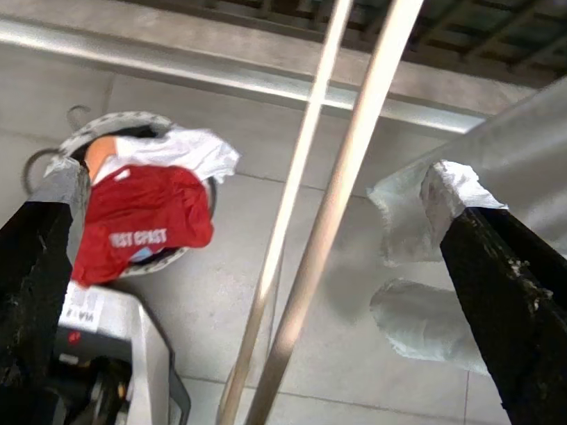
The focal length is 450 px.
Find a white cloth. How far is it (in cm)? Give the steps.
Location: (190, 148)
Edge pixels: (110, 156), (239, 154)
Apparent size = √((239 - 110)² + (156 - 154)²) = 129 px
Actual size ≈ 28.8 cm
Depth = focal length × actual size / apparent size = 450 × 28.8 / 129 = 100.5 cm
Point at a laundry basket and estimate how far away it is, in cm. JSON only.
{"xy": [140, 124], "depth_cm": 103.1}
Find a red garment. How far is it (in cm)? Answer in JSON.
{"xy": [146, 210], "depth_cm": 93.1}
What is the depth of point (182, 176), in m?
0.923
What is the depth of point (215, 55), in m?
1.106
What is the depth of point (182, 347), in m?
1.278
